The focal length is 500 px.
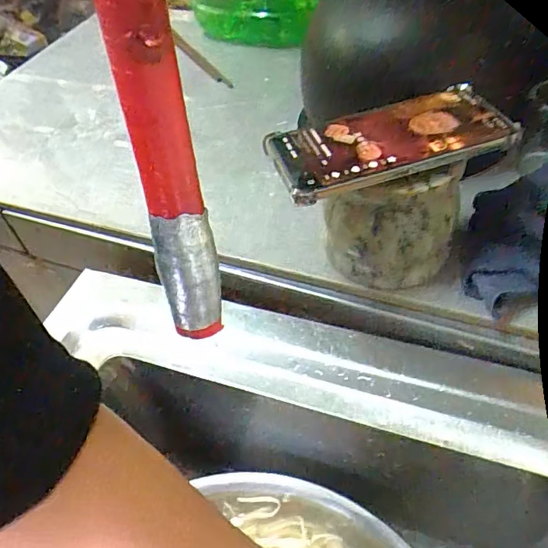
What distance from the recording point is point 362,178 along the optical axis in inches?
12.86

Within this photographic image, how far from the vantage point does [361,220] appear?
37.9 centimetres

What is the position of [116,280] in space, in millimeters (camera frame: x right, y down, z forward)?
(-158, 7, 496)

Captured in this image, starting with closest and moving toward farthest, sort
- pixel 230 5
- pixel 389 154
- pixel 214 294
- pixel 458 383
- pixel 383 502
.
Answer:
pixel 214 294
pixel 389 154
pixel 458 383
pixel 383 502
pixel 230 5

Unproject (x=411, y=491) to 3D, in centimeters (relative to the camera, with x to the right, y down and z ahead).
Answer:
(12.9, 20.5, 46.8)

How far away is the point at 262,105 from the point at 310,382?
37.4 centimetres

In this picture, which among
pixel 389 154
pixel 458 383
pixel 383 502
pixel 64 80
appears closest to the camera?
pixel 389 154

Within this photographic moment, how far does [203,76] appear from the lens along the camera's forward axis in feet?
2.188

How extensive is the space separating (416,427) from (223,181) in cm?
31.5

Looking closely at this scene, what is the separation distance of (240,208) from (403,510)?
1.108 ft

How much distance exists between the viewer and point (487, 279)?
38.7cm

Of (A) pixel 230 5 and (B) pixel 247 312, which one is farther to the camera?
(A) pixel 230 5

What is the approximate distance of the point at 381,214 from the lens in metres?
0.363

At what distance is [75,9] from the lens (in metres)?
1.722

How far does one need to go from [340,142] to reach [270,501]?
1.072ft

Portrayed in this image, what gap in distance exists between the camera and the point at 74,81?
2.176m

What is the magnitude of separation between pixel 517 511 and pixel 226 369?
0.297 meters

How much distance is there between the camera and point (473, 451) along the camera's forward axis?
35.7 centimetres

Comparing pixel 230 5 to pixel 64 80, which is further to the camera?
pixel 64 80

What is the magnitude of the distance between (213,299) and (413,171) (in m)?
0.204

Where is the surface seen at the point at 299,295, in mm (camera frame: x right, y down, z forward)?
(22, 19, 441)

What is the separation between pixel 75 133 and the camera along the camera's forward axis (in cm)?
248.8
